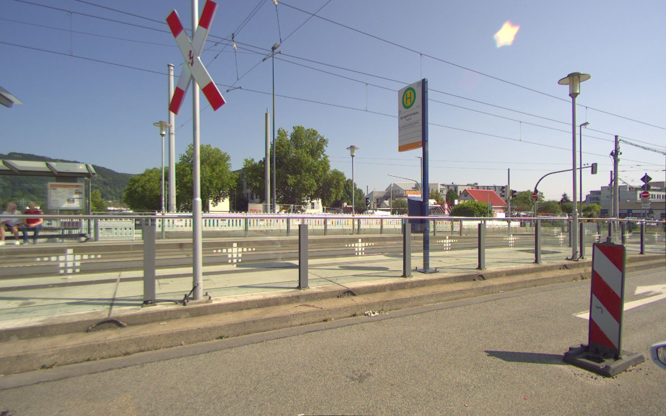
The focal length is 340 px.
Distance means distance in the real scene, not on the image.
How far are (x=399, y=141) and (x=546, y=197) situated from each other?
56.1 metres

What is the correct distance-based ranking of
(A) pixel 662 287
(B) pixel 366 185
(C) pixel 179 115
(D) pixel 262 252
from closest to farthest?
(C) pixel 179 115, (A) pixel 662 287, (D) pixel 262 252, (B) pixel 366 185

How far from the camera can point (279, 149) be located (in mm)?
66601

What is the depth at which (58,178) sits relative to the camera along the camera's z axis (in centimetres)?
1193

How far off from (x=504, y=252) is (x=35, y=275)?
1058cm

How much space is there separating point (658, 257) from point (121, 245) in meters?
16.6

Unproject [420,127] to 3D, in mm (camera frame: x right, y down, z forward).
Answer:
(1643, -1561, 6633)

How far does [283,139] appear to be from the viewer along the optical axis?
215ft

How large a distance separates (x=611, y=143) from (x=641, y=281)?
48.6 metres

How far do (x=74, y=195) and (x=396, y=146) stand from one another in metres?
11.8

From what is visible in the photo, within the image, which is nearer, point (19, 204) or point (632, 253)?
point (632, 253)

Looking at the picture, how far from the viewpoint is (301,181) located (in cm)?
6195

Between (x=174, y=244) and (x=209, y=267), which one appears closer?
(x=209, y=267)

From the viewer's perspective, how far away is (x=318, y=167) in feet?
212

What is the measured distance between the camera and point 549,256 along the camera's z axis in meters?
8.79

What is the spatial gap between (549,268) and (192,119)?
7.90 m

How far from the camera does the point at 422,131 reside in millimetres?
6614

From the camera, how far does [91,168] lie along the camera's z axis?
39.5ft

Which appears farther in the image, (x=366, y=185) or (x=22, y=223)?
(x=366, y=185)

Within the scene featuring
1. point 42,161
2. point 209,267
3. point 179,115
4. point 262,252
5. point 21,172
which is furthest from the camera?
point 21,172

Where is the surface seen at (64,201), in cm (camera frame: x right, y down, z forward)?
(-955, -30, 1204)

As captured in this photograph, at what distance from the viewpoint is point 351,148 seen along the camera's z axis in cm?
1803

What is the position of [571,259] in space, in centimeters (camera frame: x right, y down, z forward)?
(574, 113, 831)
